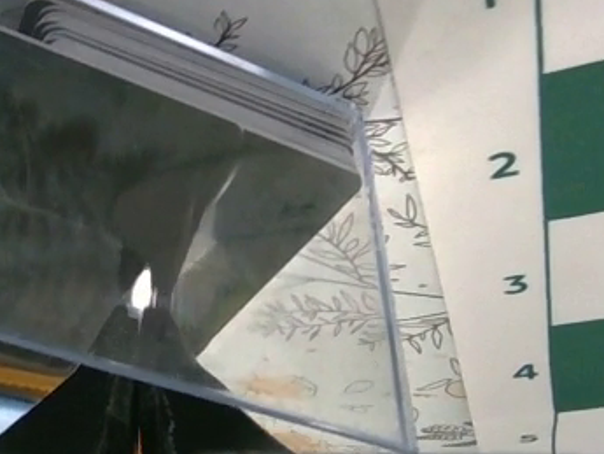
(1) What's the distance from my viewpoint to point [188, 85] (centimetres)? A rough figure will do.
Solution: About 11 cm.
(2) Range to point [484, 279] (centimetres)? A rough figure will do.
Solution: 17 cm from the camera.
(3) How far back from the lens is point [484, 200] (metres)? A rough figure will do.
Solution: It's roughly 0.15 m from the lens.
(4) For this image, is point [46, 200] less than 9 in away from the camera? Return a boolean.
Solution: True
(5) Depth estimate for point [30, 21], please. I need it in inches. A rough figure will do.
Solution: Looks like 4 in.
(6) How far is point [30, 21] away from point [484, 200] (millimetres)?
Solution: About 89 mm.
